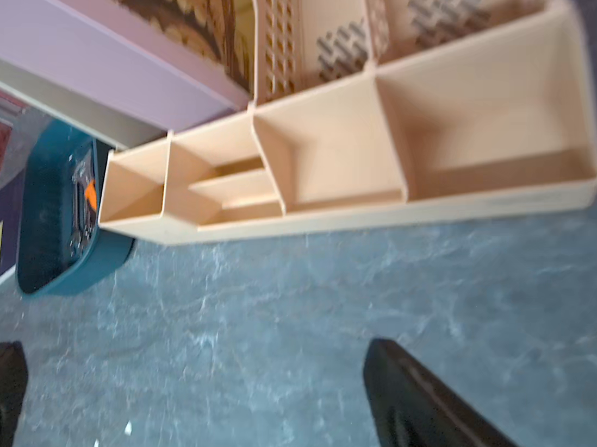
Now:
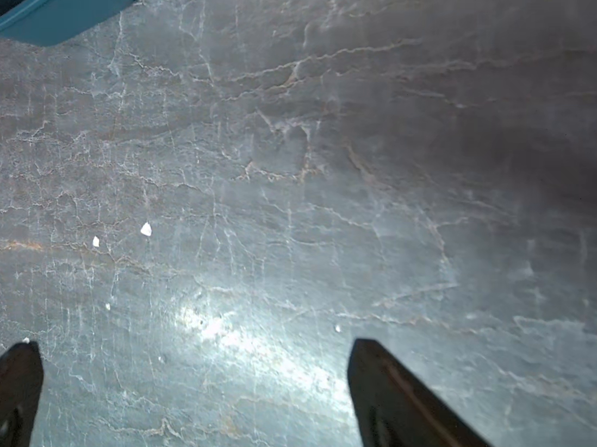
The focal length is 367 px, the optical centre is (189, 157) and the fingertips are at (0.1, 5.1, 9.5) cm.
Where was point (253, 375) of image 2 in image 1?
out of view
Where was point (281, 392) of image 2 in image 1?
out of view
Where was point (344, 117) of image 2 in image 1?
[228, 331]
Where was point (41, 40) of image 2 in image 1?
[70, 292]
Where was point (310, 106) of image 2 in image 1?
[212, 325]
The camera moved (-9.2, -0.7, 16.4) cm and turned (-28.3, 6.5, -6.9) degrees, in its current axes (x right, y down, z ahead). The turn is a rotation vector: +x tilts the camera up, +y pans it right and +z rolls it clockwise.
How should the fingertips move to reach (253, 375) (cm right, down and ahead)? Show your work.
Match in image 1: out of view, so can't triangulate
Depth by eye ≈ 20.4 cm
Right of the camera ≈ 3.6 cm
Down from the camera ≈ 11.3 cm
From the fingertips = (right, down, depth) − fingertips = (3.6, 11.3, 20.4) − (0.1, 5.1, 9.5) = (3.5, 6.2, 10.9) cm
If I closed now, would that point be between the fingertips? no
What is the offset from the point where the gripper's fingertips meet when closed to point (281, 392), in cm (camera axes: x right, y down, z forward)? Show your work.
Match in image 1: out of view, so can't triangulate
Depth by eye ≈ 19.6 cm
Right of the camera ≈ 4.9 cm
Down from the camera ≈ 11.7 cm
From the fingertips = (right, down, depth) − fingertips = (4.9, 11.7, 19.6) − (0.1, 5.1, 9.5) = (4.8, 6.6, 10.1) cm
If I closed now, would that point be between the fingertips? no
